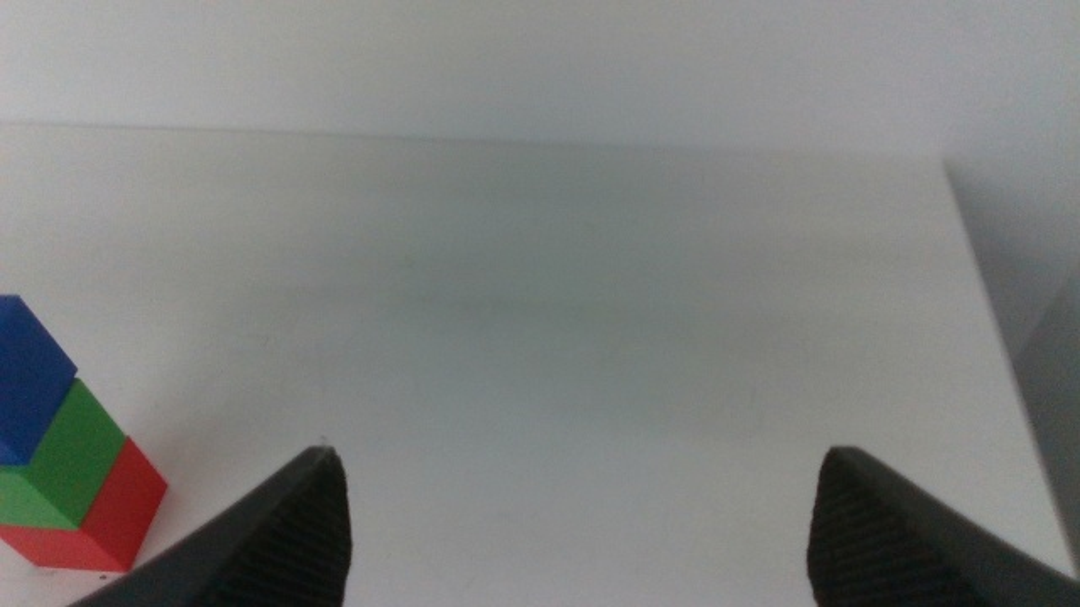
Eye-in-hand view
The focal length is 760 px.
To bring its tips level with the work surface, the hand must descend 27.5 cm.
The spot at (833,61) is 9.0 cm above the work surface.
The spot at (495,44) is 8.6 cm above the work surface.
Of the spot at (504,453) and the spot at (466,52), the spot at (504,453) is lower.
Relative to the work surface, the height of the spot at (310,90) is 3.3 cm.
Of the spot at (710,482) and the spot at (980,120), the spot at (980,120) is higher.
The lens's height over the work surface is 38.4 cm.
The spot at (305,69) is 5.3 cm above the work surface.
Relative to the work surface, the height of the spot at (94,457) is 6.9 cm.
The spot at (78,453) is 8.1 cm above the work surface.
